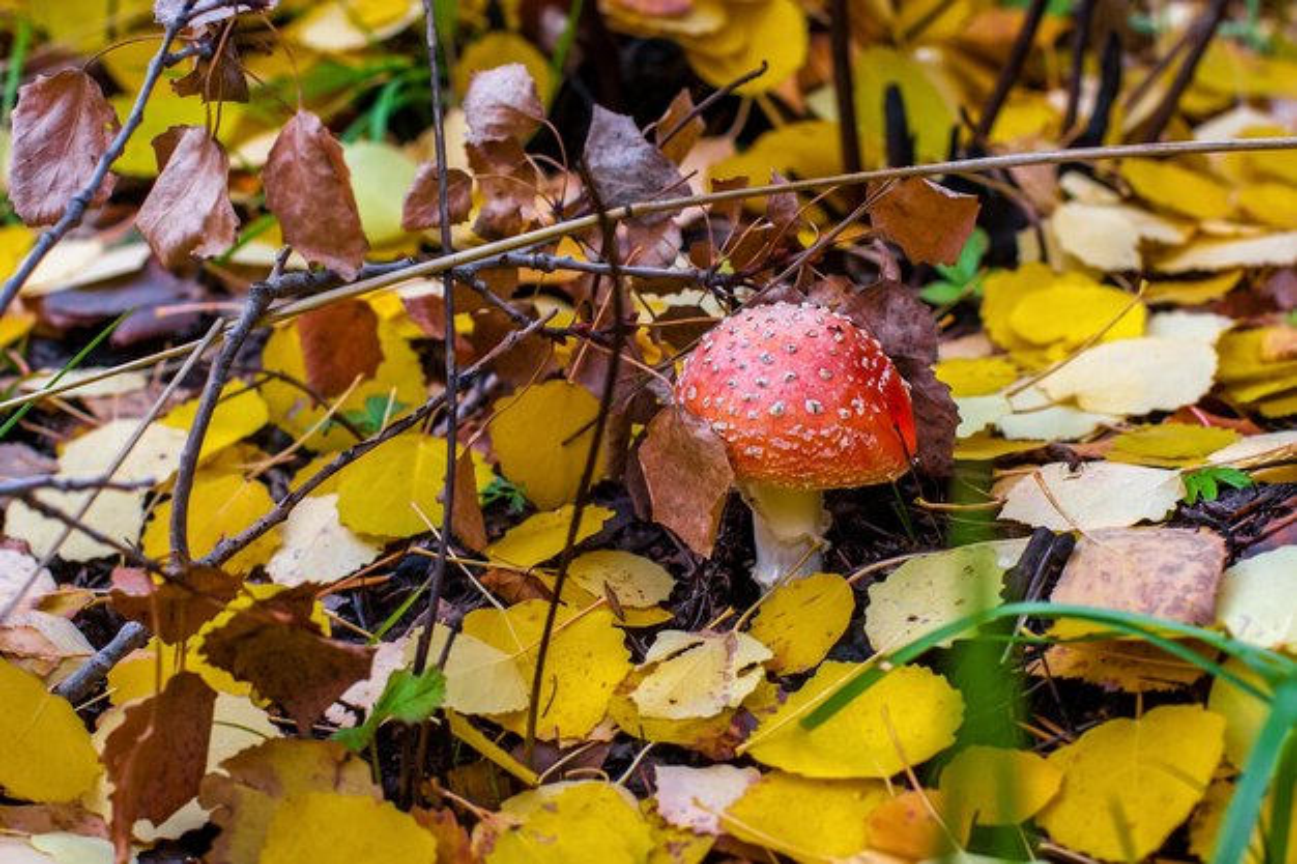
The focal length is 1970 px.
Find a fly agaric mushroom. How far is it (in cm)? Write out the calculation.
Pixel: (798, 421)
Opposite edges: (782, 303), (819, 568)
Size in pixels = √((819 − 782)² + (568 − 303)²) = 268 px
Real size ≈ 8.3 cm
Depth = focal length × real size / size in pixels = 1970 × 8.3 / 268 = 61.0 cm
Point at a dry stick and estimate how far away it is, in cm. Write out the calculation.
Pixel: (585, 471)
Opposite edges: (531, 765), (593, 177)
Size in pixels = √((593 − 531)² + (765 − 177)²) = 591 px
Real size ≈ 16.4 cm
Depth = focal length × real size / size in pixels = 1970 × 16.4 / 591 = 54.7 cm
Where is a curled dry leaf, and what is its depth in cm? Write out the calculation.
Pixel: (315, 195)
Opposite edges: (289, 121), (344, 278)
Size in pixels = √((344 − 289)² + (278 − 121)²) = 166 px
Real size ≈ 4.8 cm
Depth = focal length × real size / size in pixels = 1970 × 4.8 / 166 = 57.0 cm
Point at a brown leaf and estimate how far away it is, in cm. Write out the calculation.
Pixel: (1146, 572)
Opposite edges: (1063, 570), (1223, 572)
Size in pixels = √((1223 − 1063)² + (572 − 570)²) = 160 px
Real size ≈ 4.7 cm
Depth = focal length × real size / size in pixels = 1970 × 4.7 / 160 = 57.9 cm
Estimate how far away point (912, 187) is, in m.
0.641
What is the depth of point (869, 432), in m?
0.608
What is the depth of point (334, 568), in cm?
69.2
